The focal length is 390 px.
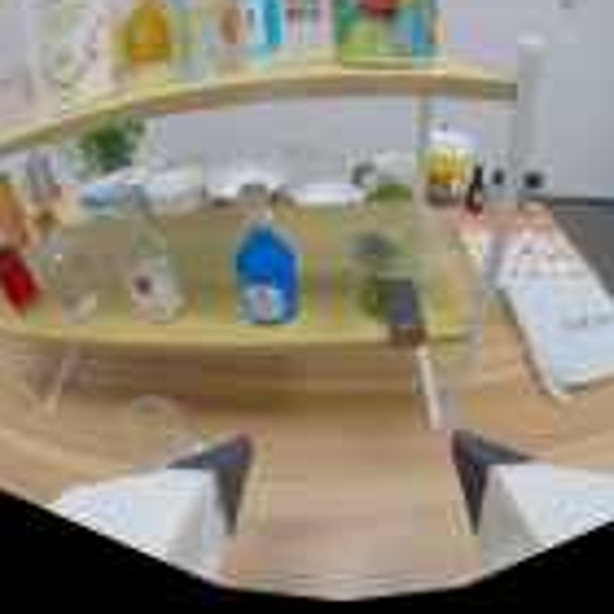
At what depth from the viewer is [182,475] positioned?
100 millimetres

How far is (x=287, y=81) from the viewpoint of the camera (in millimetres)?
147

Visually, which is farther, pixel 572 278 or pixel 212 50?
pixel 572 278

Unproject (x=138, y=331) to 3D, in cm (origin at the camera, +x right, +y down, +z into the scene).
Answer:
(-13.3, 2.2, 28.1)

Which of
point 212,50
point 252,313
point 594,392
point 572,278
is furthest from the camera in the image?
point 572,278

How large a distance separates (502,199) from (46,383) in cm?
56.6

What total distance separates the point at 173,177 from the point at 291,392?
48.7cm

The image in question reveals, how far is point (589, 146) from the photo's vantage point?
5.855 feet

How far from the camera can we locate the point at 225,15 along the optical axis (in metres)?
0.147

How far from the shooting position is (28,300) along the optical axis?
0.988 feet

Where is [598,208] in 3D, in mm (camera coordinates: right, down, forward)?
(1977, -613, 1989)

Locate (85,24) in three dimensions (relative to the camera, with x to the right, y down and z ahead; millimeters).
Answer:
(-129, -147, 138)

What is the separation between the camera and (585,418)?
13.22 inches

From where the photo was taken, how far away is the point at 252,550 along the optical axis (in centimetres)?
29.2

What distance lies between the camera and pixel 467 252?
0.583 metres

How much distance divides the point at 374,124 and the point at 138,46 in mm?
1863

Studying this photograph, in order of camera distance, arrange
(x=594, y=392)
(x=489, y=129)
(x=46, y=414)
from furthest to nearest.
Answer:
(x=489, y=129), (x=46, y=414), (x=594, y=392)

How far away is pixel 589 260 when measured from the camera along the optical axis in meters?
1.608

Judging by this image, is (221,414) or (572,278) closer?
(221,414)

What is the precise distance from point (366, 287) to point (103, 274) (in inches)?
10.17

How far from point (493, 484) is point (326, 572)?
0.257 metres

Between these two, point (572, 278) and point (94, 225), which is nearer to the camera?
point (94, 225)

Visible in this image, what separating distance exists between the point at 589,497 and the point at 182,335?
266 mm
